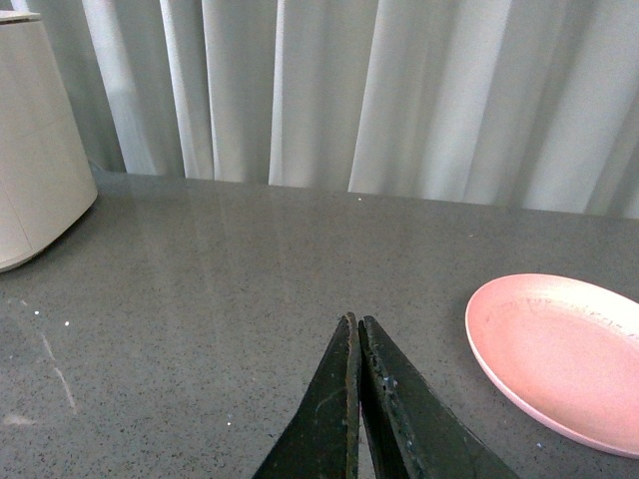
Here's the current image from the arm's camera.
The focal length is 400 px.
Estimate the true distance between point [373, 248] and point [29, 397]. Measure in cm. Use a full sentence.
In the real scene, point [373, 248] and point [29, 397] are separated by 42.4 centimeters, point to point.

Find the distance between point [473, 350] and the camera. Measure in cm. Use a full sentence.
Seen from the camera, point [473, 350] lies at a depth of 37.3 centimeters.

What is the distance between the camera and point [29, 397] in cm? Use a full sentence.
From the viewpoint of this photo, point [29, 397] is 35.7 centimeters away.

